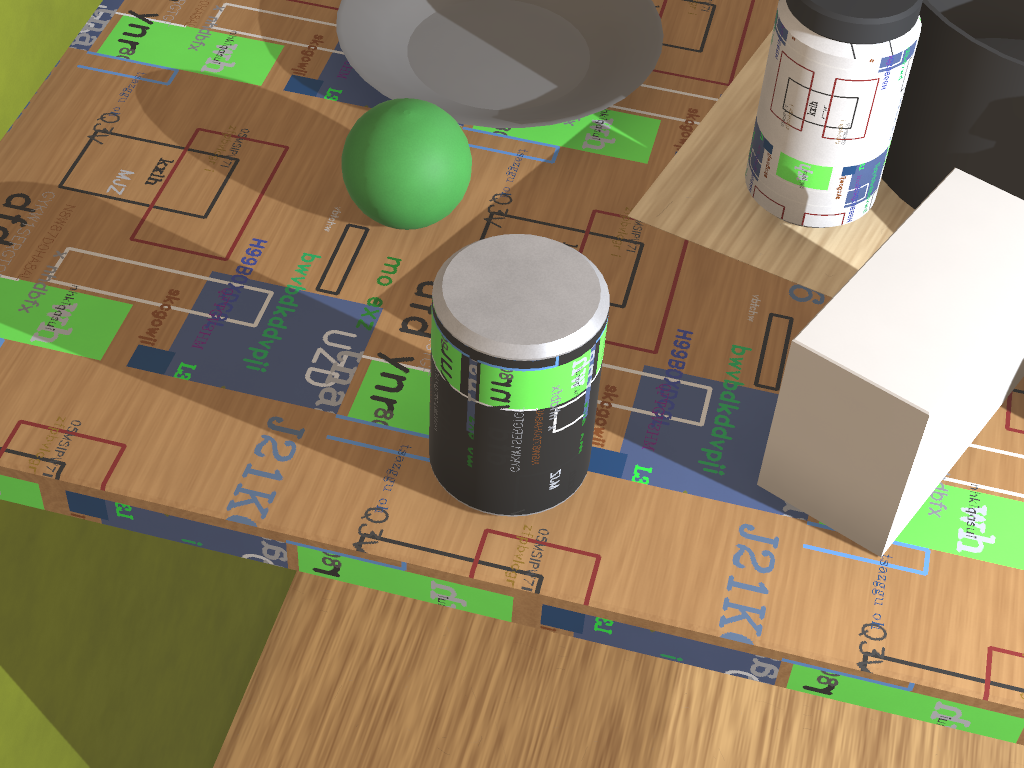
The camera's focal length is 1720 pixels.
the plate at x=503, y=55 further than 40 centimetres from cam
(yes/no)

Yes.

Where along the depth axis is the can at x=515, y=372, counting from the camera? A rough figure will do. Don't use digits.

Seventy centimetres.

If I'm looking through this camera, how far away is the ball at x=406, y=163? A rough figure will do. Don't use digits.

Eighty-five centimetres.

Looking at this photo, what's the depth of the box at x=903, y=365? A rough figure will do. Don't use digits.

Seventy-one centimetres.

